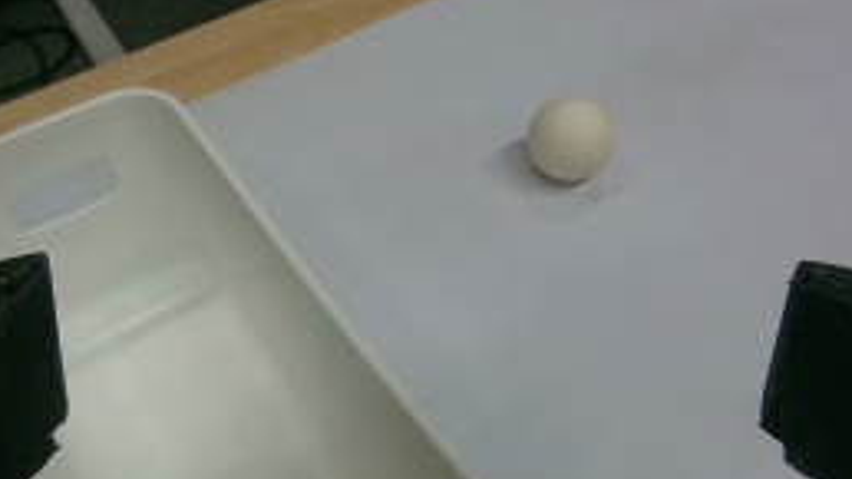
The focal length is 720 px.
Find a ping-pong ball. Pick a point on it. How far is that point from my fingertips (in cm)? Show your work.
Where the fingertips would meet: pixel (412, 299), depth ≈ 11.2 cm
Ping-pong ball: pixel (572, 133), depth ≈ 32.2 cm
Ahead = object depth − fingertip depth = 32.2 − 11.2 = 21.0 cm
Right of the fingertips ≈ 9.3 cm
Down from the fingertips ≈ -6.2 cm
Distance = √(ahead² + right² + down²) = √(21.0² + 9.3² + (-6.2)²) = 23.8 cm
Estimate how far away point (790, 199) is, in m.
0.33
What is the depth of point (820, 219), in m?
0.32
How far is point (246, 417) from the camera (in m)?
0.28
